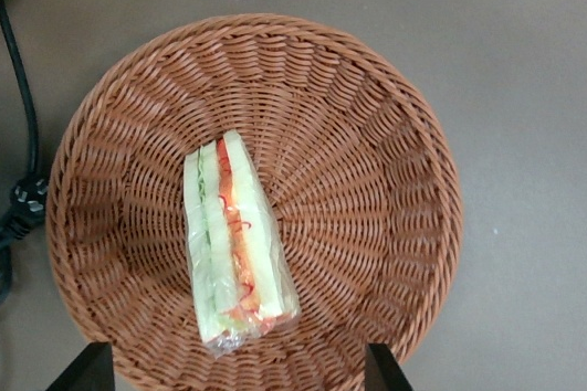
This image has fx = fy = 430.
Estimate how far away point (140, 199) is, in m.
0.339
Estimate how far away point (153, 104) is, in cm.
32.1
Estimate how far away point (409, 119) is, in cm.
29.6
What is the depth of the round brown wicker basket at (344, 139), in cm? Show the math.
True size ≈ 29.1 cm
Opposite edges: (48, 218), (461, 218)
Apparent size = 461 - 48 = 413 px
Depth = focal length × true size / apparent size = 430 × 29.1 / 413 = 30.3 cm
